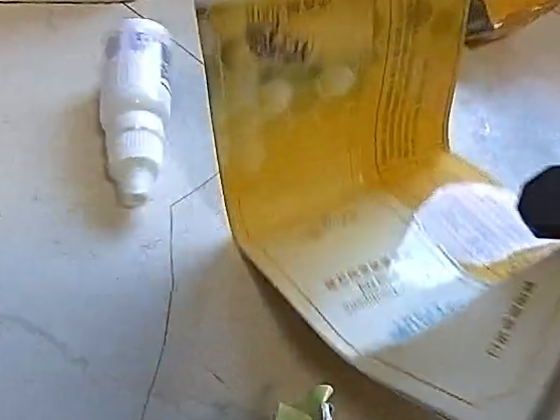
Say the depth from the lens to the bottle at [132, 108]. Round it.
Looks like 19 cm.
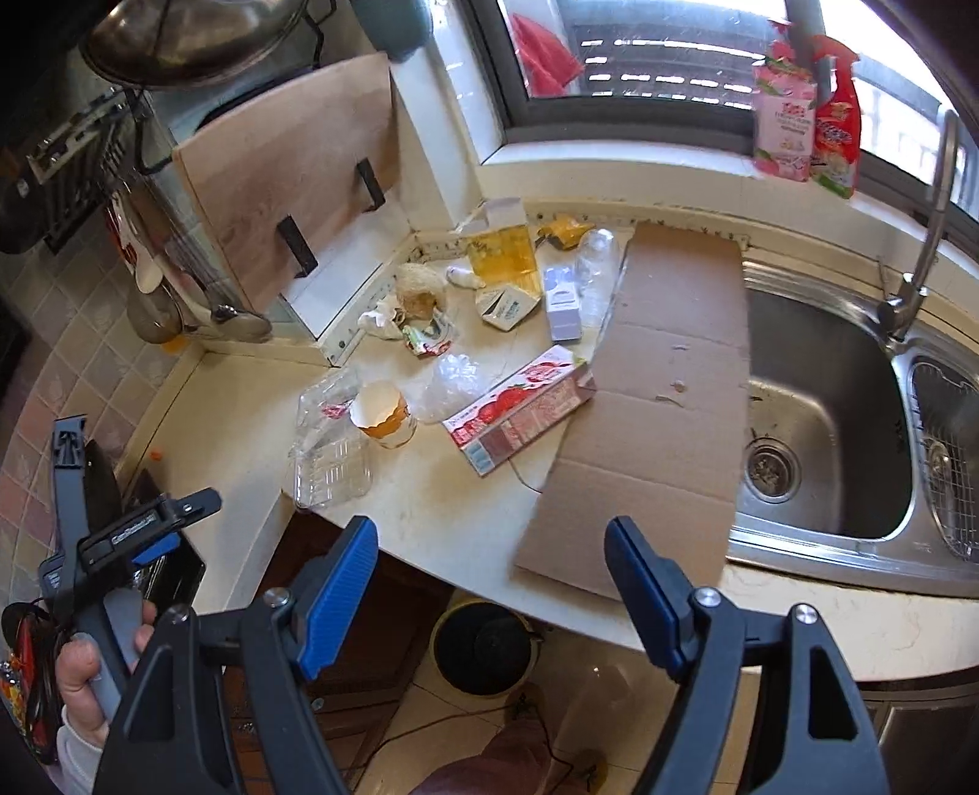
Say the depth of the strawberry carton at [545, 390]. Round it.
Looks like 31 cm.
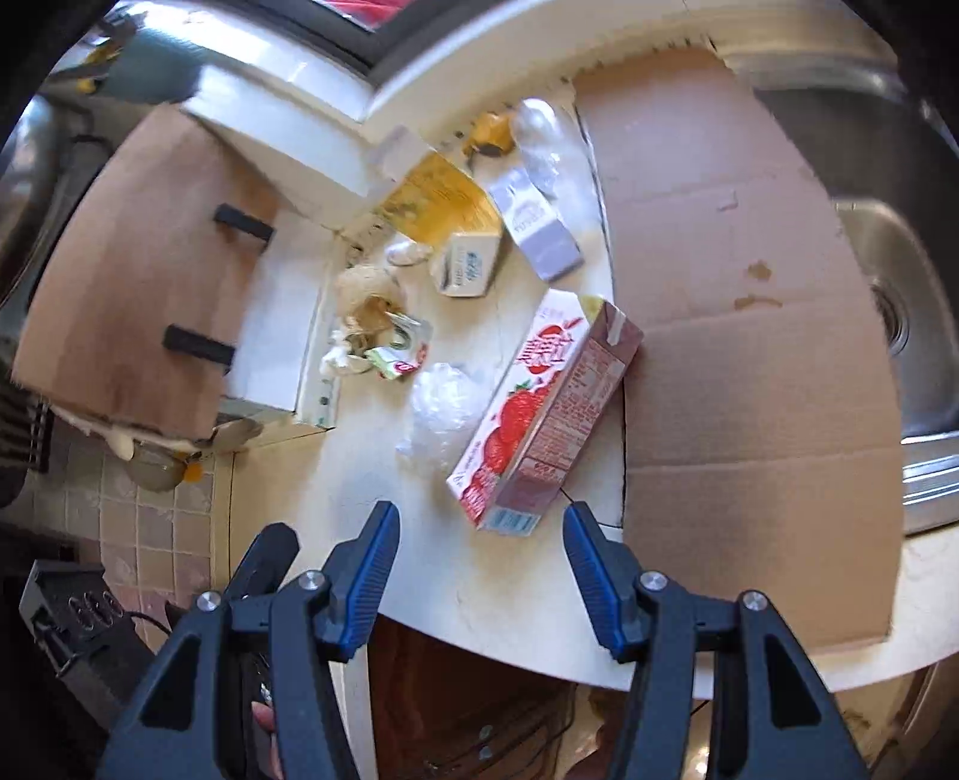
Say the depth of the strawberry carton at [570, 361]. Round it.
Looks like 17 cm.
